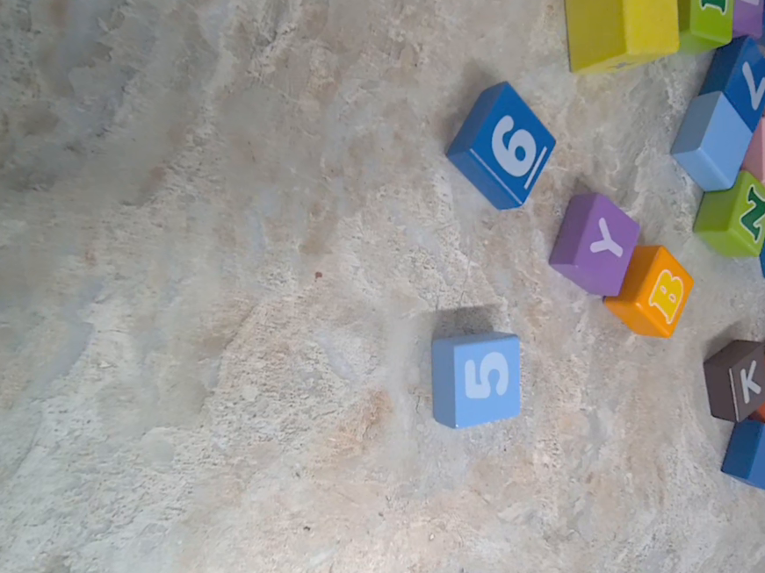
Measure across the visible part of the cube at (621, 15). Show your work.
Physical size: about 3.9 cm
Edges: (567, 21), (676, 10)
Size in pixels = sqrt((676 - 567)^2 + (21 - 10)^2) = 110 px
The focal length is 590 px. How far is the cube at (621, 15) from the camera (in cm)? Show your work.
Distance from the camera = focal length * physical size / size in pixels = 590 * 3.9 / 110 = 20.9 cm
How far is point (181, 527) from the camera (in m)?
0.18
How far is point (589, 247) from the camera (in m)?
0.23
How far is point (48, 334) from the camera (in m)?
0.15
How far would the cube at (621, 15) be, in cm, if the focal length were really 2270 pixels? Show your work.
Distance from the camera = focal length * physical size / size in pixels = 2270 * 3.9 / 110 = 80.5 cm
